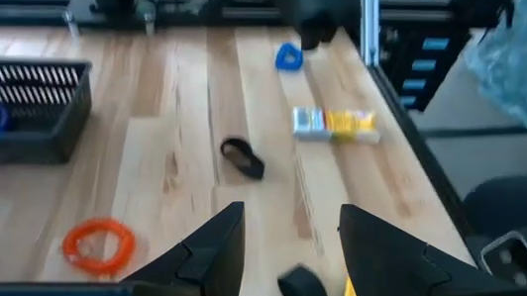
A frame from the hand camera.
If someone wants the gripper to back off from the orange coil, which way, left or right, should they move it in the camera's view?
Answer:
right
If every pixel's y were replaced by height minus y, which side would the orange coil land on, right or left?
Answer:
left
